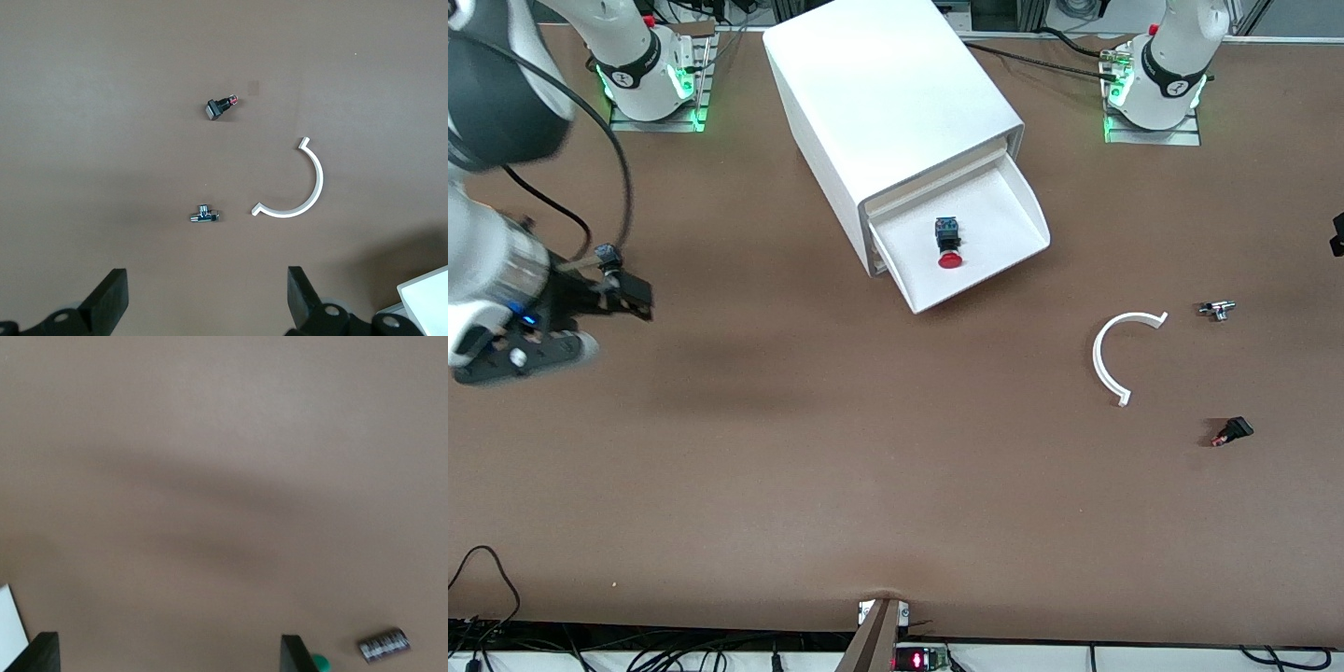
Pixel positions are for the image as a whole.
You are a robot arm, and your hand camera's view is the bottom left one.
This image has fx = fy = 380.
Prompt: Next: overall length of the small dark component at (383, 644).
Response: 65 mm

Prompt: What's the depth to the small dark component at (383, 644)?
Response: 508 mm

